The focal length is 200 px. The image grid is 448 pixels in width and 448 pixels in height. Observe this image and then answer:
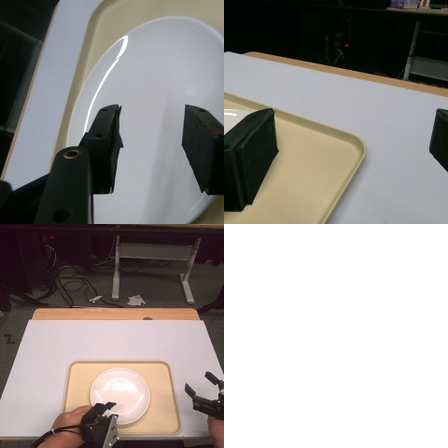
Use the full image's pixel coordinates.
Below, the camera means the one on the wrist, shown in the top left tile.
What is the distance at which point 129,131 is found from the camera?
0.207 m

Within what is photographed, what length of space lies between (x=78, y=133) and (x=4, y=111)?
1.607 m

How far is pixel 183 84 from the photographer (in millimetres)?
174

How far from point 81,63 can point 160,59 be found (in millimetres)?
143

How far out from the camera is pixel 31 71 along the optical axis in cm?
177.5

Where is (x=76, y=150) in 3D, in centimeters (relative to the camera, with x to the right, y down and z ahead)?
(-1.2, 1.4, 7.5)

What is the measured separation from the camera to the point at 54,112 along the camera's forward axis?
0.358m

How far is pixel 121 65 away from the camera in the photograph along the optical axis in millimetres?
243

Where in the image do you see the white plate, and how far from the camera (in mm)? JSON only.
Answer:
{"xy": [168, 84], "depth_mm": 187}

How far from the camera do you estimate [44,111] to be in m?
0.391

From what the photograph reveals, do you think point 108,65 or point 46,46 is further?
point 46,46

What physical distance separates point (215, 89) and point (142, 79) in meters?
0.083

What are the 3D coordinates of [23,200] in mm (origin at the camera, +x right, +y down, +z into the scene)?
(-28, 28, 67)

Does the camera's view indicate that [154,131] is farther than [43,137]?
No

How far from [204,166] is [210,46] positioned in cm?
12.0

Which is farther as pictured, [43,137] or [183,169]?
[43,137]

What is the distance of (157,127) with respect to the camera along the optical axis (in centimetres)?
18.2

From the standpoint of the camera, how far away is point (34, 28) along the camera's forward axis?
178.0 cm
